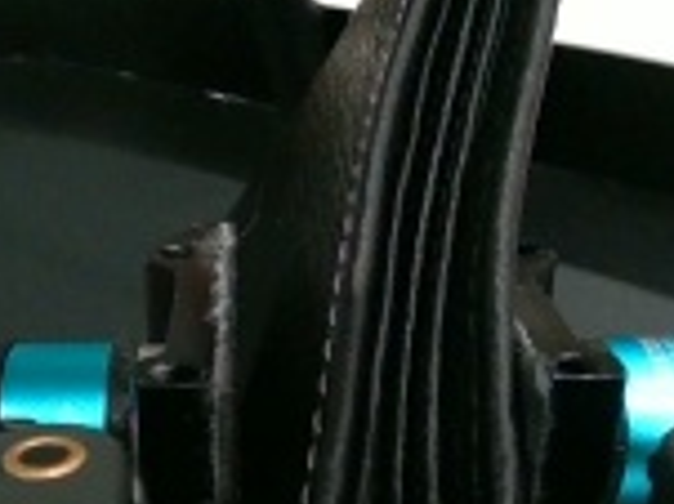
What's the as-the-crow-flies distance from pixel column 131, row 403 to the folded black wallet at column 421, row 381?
2.7 cm
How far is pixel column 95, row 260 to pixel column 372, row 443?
11.4 cm
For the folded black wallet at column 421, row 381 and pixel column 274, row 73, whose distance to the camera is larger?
Pixel column 274, row 73
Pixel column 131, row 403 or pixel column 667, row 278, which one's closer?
Pixel column 131, row 403
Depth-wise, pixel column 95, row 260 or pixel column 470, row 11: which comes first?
Pixel column 470, row 11
